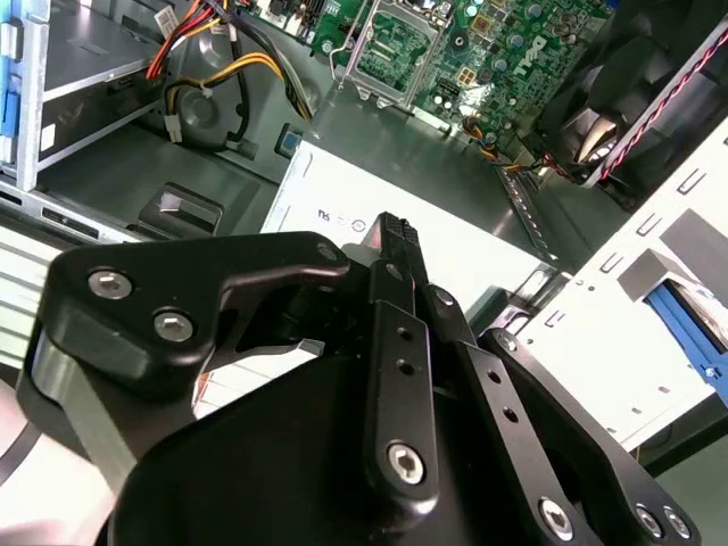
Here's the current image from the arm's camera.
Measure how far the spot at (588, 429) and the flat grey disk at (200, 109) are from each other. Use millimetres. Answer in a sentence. The real-world distance between the spot at (588, 429) and the flat grey disk at (200, 109) is approximately 332 mm.
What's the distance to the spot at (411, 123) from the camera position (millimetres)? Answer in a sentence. The camera sees the spot at (411, 123) at a depth of 308 mm.
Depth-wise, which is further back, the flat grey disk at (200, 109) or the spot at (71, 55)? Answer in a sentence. Comparing the flat grey disk at (200, 109) with the spot at (71, 55), the object at greater depth is the flat grey disk at (200, 109).
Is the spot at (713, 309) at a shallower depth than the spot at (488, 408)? no
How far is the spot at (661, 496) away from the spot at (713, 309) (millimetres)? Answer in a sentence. Measured in 3D, the distance from the spot at (661, 496) to the spot at (713, 309) is 336 mm.
